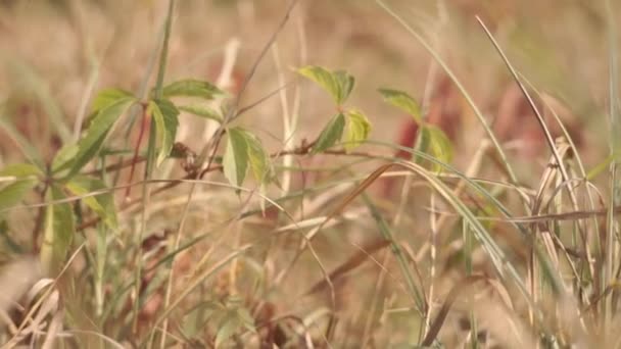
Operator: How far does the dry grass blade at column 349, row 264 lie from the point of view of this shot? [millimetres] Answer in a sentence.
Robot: In this image, the depth of the dry grass blade at column 349, row 264 is roughly 983 millimetres.
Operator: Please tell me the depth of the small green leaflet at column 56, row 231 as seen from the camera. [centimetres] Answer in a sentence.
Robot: From where the picture was taken, the small green leaflet at column 56, row 231 is about 89.7 centimetres away.
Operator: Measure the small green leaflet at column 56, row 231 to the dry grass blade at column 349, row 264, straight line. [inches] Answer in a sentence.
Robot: The direct distance between the small green leaflet at column 56, row 231 and the dry grass blade at column 349, row 264 works out to 7.6 inches.
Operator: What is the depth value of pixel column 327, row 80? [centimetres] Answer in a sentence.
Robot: Measured from the camera, pixel column 327, row 80 is 91.4 centimetres away.
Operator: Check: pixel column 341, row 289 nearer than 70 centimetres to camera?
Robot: no
